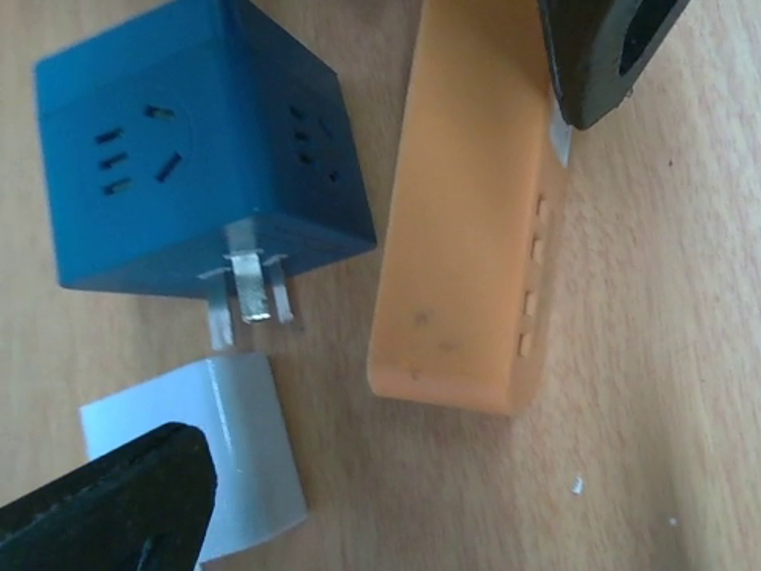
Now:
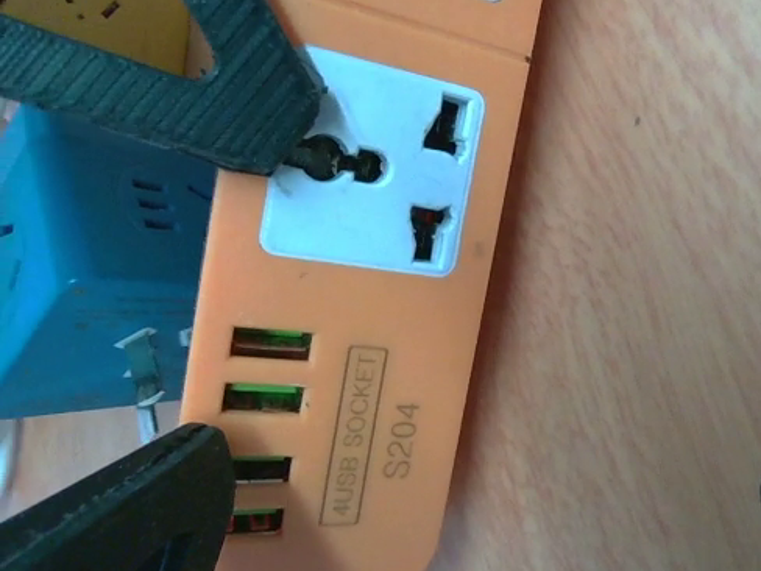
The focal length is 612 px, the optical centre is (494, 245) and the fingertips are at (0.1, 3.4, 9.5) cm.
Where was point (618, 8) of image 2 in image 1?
[676, 78]
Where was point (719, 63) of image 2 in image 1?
[737, 145]
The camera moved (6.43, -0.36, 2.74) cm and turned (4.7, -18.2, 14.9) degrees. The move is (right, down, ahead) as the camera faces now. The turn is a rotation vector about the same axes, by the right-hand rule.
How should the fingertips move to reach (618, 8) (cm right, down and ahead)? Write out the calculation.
Same point in image 1: (676, 78)
Lens distortion: small
With the camera's turn undone = (676, 78) rotated by (-4.7, 18.2, -14.9) degrees = (855, 37)
Disparity in x = 855 - 618 = 237 px
Pixels from centre = 855 - 494 = 361 px
Depth = (focal length * move right - pixels from centre * move ahead) / disparity = (612 * 6.43 - 361 * 2.74) / 237 = (3935.16 - 989.14) / 237 = 2946.02 / 237 = 12.4 cm
Right of the camera = (x - centre x) * depth / focal length = (618 - 494) * 12.4 / 612 = 2.5 cm
Down from the camera = (y - centre y) * depth / focal length = (8 - 245) * 12.4 / 612 = -4.8 cm
Offset = (right, down, depth) - fingertips = (2.5, -4.8, 12.4) - (0.1, 3.4, 9.5) = (2.4, -8.2, 2.9) cm
If I closed now, would that point be between the fingertips? no
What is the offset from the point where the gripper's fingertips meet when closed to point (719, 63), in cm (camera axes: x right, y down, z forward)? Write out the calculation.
Same point in image 1: (737, 145)
Lens distortion: small
With the camera's turn undone = (737, 145) rotated by (-4.7, 18.2, -14.9) degrees = (959, 84)
Disparity in x = 959 - 719 = 240 px
Pixels from centre = 959 - 494 = 465 px
Depth = (focal length * move right - pixels from centre * move ahead) / disparity = (612 * 6.43 - 465 * 2.74) / 240 = (3935.16 - 1274.1) / 240 = 2661.06 / 240 = 11.1 cm
Right of the camera = (x - centre x) * depth / focal length = (719 - 494) * 11.1 / 612 = 4.1 cm
Down from the camera = (y - centre y) * depth / focal length = (63 - 245) * 11.1 / 612 = -3.3 cm
Offset = (right, down, depth) - fingertips = (4.1, -3.3, 11.1) - (0.1, 3.4, 9.5) = (4.0, -6.7, 1.6) cm
If I closed now, would that point be between the fingertips? no
